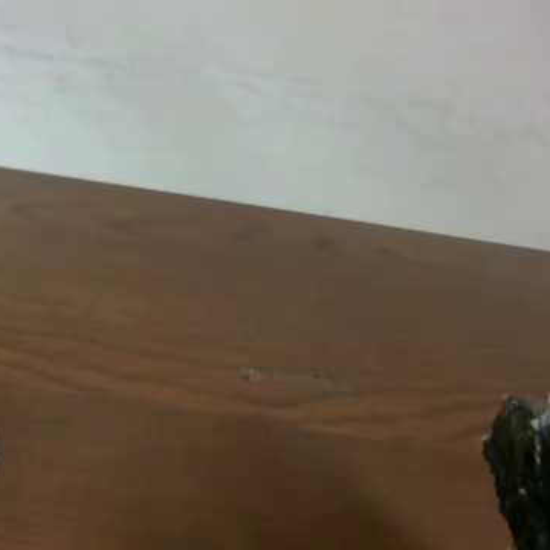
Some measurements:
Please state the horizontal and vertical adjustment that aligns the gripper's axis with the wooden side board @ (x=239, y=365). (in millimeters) 3 right, 144 down
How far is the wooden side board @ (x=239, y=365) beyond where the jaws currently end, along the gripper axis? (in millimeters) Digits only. 234
